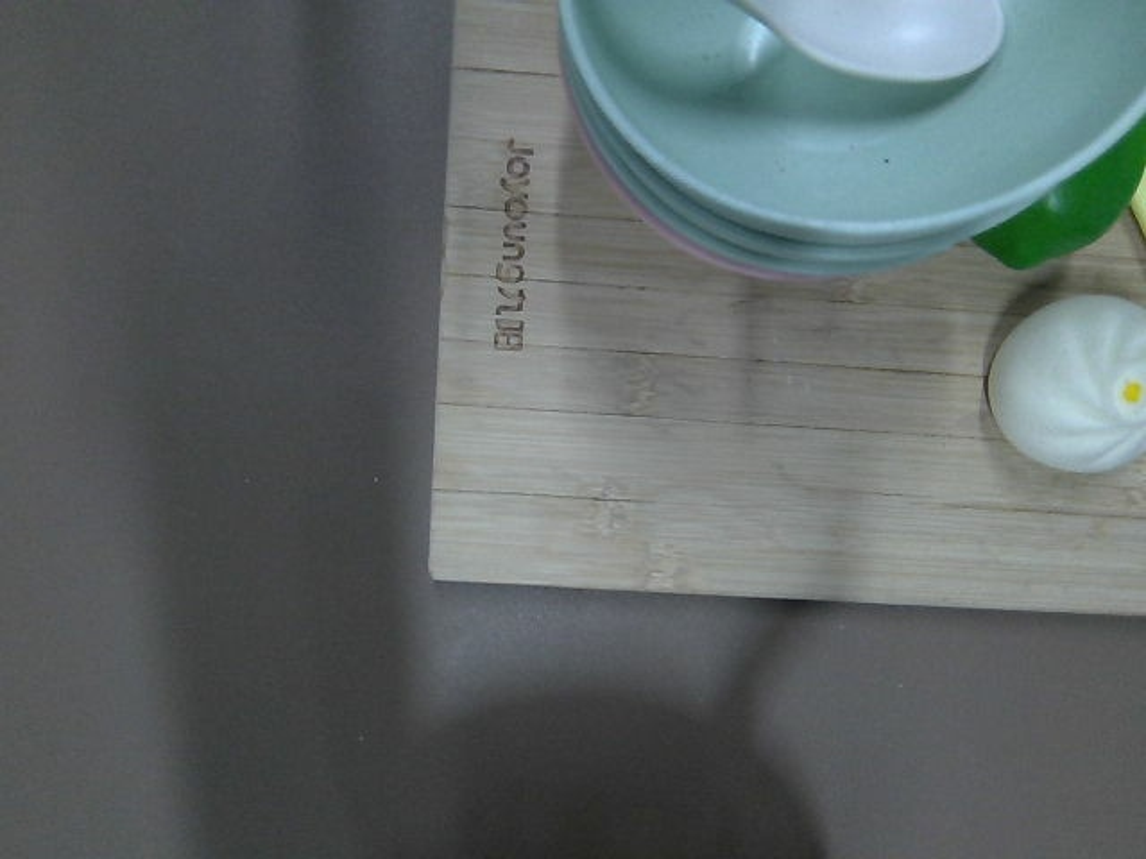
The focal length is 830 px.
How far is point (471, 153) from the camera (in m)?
0.280
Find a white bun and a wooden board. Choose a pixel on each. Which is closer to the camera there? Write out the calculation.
White bun: at (1075, 382), depth ≈ 26.5 cm
Wooden board: at (770, 448), depth ≈ 29.7 cm
Comparison: 26.5 < 29.7
Answer: white bun
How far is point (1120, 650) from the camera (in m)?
0.329
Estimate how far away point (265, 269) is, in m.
0.299
